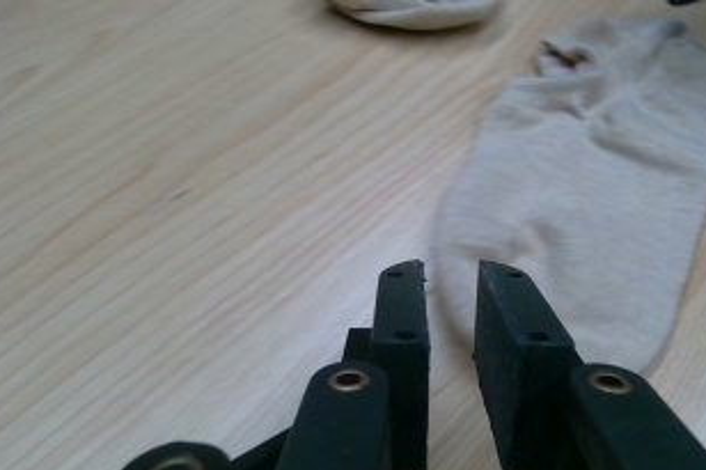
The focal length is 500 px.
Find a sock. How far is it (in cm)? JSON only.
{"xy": [581, 193], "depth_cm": 17.0}
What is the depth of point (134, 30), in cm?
23.4
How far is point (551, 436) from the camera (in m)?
0.078
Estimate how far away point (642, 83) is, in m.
0.203
